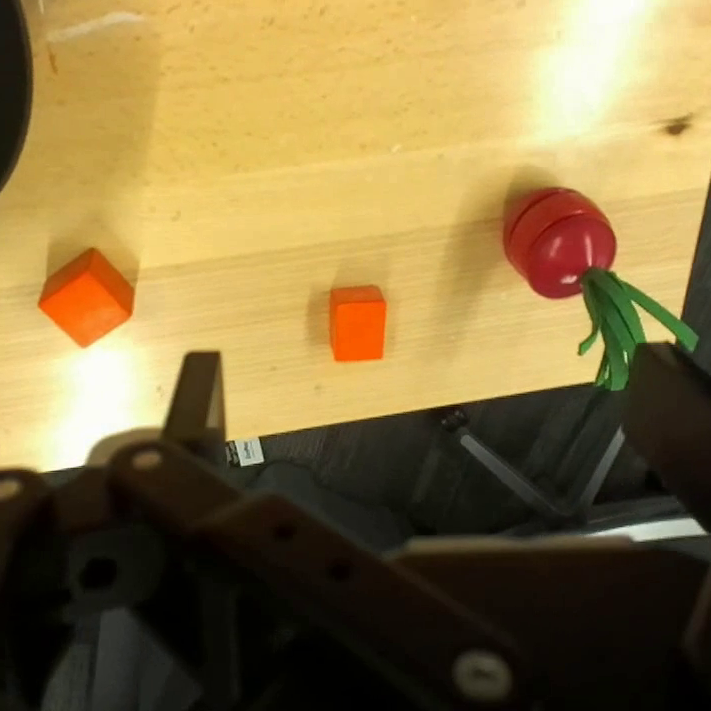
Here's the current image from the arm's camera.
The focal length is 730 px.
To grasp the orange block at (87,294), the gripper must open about 4.0 centimeters.
